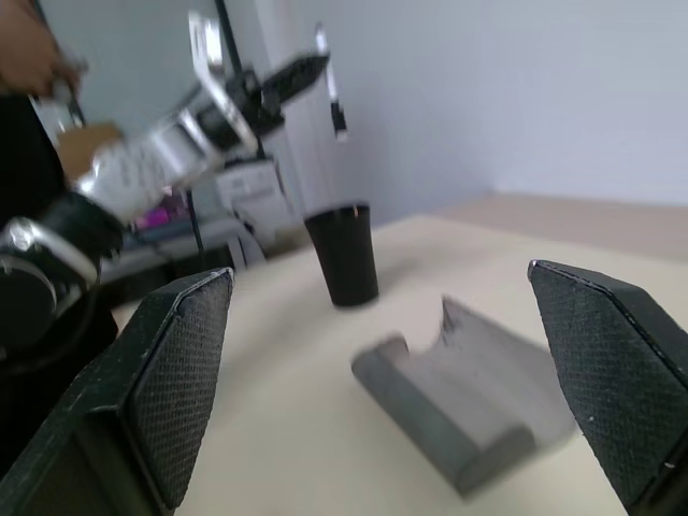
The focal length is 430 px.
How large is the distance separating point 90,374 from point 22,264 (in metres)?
0.31

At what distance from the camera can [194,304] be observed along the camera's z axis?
0.08 meters

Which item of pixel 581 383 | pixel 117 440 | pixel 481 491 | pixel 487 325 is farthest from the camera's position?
pixel 487 325

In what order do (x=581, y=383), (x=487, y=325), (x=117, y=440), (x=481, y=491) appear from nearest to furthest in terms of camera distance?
(x=117, y=440) < (x=581, y=383) < (x=481, y=491) < (x=487, y=325)

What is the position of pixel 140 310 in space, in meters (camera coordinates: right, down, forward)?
(-0.034, 0.009, 0.071)

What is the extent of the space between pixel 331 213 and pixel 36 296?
12.64 inches

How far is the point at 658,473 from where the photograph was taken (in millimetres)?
62

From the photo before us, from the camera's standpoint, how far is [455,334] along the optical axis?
0.36 m

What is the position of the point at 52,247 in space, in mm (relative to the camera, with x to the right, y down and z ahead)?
(-219, -6, 316)

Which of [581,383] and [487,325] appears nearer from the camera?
[581,383]

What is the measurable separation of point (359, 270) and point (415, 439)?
0.794ft

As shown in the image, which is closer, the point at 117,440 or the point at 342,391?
the point at 117,440

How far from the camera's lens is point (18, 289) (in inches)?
11.61

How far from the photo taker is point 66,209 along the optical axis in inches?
13.13

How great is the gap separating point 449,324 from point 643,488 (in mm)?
311

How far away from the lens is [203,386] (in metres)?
0.08

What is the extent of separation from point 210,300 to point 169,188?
32.2 centimetres

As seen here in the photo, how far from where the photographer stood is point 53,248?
0.32 metres

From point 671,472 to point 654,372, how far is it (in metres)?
0.01

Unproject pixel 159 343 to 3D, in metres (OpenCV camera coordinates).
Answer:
(-0.028, 0.013, 0.064)

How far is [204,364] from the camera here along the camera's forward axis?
0.08 m

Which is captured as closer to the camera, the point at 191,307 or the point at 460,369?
the point at 191,307

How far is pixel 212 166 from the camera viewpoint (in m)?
0.39
